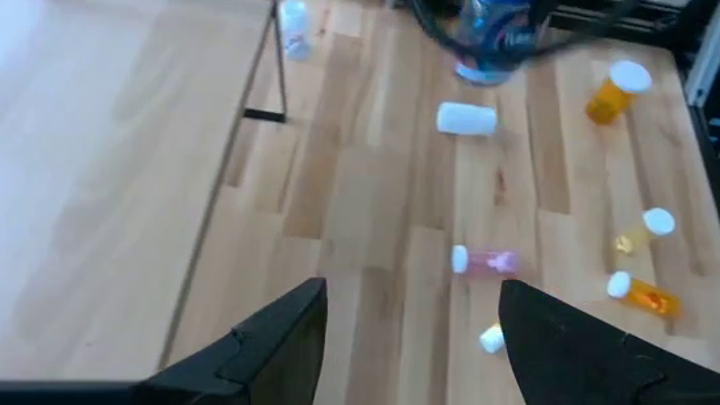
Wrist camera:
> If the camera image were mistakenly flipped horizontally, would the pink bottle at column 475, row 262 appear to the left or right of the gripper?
Left.
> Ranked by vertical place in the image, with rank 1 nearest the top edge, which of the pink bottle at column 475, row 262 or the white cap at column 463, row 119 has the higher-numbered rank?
The pink bottle.
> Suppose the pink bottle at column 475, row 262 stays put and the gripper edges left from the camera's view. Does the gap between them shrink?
No.
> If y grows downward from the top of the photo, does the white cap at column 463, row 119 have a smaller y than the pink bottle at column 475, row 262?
Yes.
